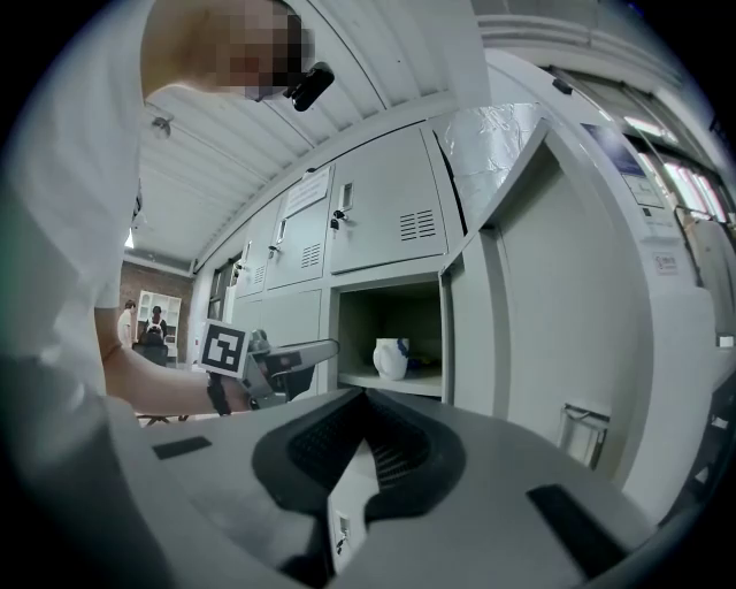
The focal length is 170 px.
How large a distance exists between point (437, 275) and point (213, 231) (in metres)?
3.581

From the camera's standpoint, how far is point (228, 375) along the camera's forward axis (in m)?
0.168

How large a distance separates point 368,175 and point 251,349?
47.9 centimetres

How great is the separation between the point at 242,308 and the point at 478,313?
30.85 inches

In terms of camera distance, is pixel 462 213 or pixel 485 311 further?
pixel 462 213

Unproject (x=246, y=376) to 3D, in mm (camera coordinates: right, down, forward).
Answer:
(-149, 97, 178)

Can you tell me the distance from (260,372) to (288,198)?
67.6 centimetres

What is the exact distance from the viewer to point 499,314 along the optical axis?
0.131 meters

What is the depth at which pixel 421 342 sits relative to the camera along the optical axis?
25.49 inches

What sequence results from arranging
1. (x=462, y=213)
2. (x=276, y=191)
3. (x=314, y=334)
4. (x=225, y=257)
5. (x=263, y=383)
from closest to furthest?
1. (x=263, y=383)
2. (x=462, y=213)
3. (x=314, y=334)
4. (x=276, y=191)
5. (x=225, y=257)

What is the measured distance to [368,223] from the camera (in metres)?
0.378

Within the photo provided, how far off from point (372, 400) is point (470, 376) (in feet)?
0.558

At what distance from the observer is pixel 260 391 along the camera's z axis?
18.3cm

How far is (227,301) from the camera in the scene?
8.287 feet

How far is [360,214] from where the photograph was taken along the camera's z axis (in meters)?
0.395

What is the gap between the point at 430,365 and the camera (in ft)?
1.746

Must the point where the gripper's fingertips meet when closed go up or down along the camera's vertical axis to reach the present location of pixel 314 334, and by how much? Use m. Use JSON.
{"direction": "down", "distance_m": 0.034}

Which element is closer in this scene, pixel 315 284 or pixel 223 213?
pixel 315 284

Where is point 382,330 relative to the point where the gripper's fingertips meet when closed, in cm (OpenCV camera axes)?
(6.7, 8.3, 59.6)

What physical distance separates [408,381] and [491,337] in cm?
27.0

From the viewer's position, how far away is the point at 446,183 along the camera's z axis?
12.15 inches

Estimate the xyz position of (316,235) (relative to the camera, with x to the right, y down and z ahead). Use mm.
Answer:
(-145, -178, 466)

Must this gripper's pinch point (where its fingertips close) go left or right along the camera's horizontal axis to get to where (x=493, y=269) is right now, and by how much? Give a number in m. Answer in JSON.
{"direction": "right", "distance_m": 0.123}

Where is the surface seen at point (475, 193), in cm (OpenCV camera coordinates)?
(24.3, -23.5, 32.0)

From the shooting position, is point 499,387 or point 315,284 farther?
point 315,284

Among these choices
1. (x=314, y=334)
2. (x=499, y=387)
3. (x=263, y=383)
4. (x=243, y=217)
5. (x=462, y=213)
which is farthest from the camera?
(x=243, y=217)

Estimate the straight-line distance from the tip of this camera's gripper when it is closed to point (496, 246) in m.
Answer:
0.168
